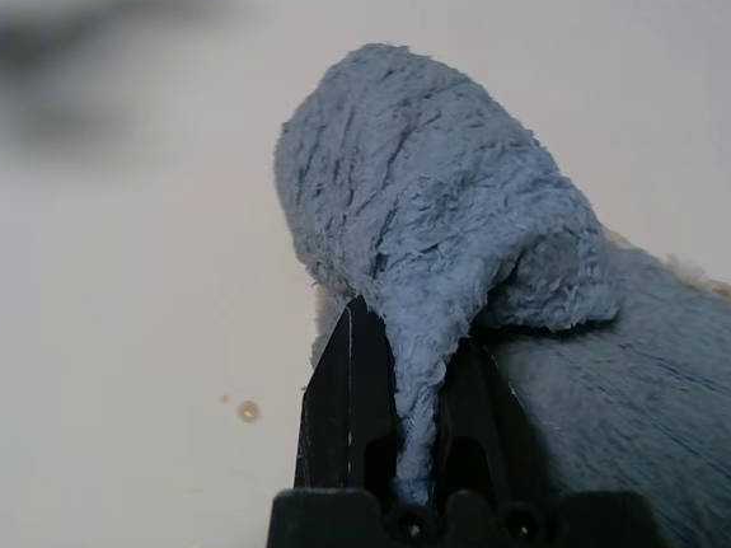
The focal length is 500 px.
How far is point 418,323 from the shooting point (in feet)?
0.302

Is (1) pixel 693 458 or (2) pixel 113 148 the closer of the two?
(1) pixel 693 458

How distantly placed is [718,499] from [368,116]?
0.100 metres

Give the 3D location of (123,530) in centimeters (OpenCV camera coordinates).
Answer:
(-5.4, 5.8, 11.1)

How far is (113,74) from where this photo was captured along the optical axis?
0.208m

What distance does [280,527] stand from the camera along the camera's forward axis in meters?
0.058

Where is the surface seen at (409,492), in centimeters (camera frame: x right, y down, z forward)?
(0.7, 3.6, 8.3)

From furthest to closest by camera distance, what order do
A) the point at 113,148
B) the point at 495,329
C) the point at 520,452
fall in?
the point at 113,148 > the point at 495,329 > the point at 520,452

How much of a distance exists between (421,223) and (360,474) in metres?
0.050

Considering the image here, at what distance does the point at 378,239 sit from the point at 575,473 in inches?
2.28

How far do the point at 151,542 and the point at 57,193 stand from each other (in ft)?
0.415

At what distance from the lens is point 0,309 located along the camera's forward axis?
0.152m

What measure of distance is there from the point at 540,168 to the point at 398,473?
0.066m

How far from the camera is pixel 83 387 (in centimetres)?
13.3

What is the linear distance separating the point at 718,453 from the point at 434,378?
51mm

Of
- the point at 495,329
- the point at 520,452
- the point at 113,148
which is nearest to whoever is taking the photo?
the point at 520,452

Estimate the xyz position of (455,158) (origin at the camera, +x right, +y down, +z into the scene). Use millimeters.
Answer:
(19, -24, 104)

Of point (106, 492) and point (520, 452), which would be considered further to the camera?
point (106, 492)

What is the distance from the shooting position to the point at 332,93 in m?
0.127

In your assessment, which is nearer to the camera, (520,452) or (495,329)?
(520,452)

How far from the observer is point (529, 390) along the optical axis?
10.0 cm

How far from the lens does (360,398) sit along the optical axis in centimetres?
8.5

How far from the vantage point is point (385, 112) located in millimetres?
115
